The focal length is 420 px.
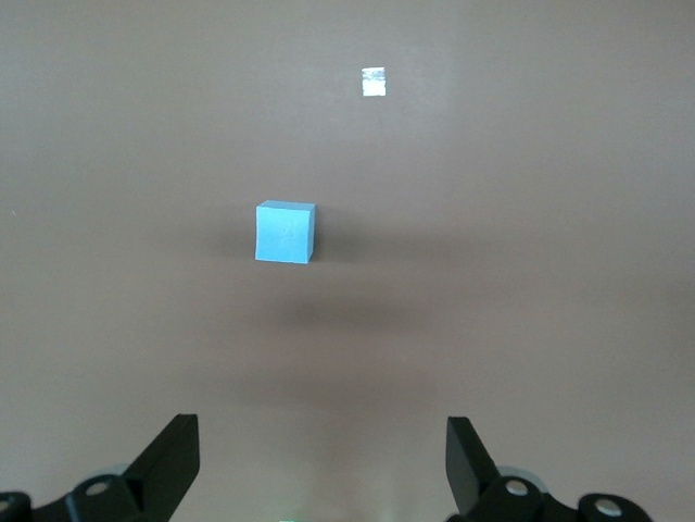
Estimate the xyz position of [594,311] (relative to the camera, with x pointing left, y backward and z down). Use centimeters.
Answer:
(-31.9, -54.7, 6.0)

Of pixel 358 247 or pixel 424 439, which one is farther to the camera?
pixel 424 439

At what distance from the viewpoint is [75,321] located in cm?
56.7

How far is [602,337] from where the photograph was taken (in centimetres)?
55.7

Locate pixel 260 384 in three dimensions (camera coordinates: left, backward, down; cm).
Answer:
(12.7, -58.8, 16.6)

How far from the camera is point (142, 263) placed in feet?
1.777

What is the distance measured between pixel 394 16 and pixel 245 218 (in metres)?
0.284

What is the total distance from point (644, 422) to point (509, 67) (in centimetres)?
51.8

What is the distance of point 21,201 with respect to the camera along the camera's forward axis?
0.521 meters

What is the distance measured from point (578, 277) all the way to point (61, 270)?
0.669m

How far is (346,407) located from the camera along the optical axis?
596 millimetres

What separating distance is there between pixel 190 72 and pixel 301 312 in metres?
0.315

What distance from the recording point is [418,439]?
60.9 centimetres

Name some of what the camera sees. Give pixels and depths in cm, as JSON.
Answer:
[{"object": "blue block", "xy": [283, 234], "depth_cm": 47.5}]

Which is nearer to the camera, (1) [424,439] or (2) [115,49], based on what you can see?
(2) [115,49]

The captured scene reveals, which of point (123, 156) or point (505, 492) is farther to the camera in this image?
point (123, 156)

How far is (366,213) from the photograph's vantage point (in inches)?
20.37

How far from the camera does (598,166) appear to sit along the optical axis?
49.5 centimetres
